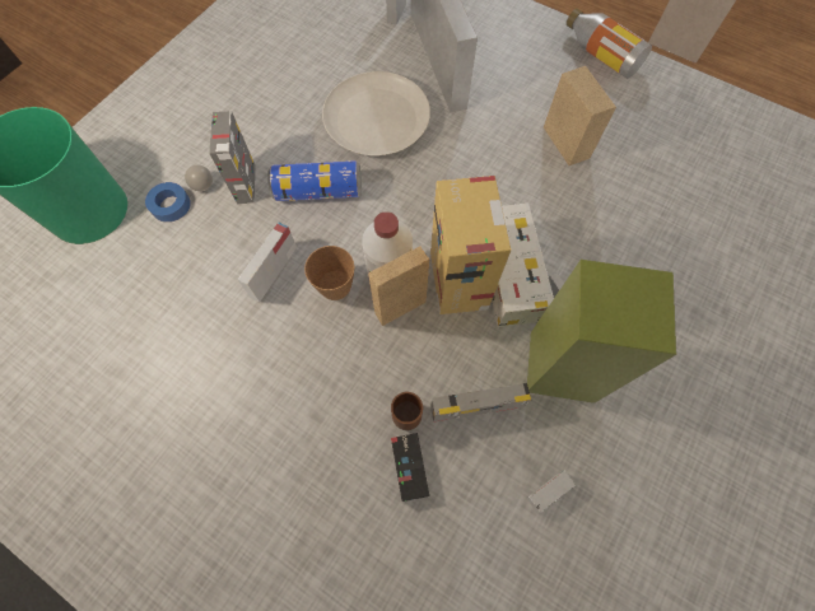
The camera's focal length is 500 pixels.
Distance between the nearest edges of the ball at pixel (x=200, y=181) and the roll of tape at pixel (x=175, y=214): 0.8 cm
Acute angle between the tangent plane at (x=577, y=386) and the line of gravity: 0°
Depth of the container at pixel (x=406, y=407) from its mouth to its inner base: 4.9 cm
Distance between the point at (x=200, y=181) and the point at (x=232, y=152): 10.6 cm
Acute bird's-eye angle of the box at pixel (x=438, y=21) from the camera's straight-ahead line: 16°
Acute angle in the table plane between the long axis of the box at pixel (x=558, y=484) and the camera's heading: 56°
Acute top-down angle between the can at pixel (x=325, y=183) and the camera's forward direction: 86°
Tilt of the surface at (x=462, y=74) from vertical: 0°
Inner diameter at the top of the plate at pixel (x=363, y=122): 17.2 cm
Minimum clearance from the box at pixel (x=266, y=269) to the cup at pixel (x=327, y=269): 4.9 cm
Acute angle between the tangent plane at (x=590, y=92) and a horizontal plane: 0°
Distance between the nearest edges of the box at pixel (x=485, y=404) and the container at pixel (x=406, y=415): 1.3 cm
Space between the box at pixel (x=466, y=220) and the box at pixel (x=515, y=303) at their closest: 0.6 cm
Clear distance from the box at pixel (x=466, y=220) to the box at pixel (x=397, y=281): 1.7 cm
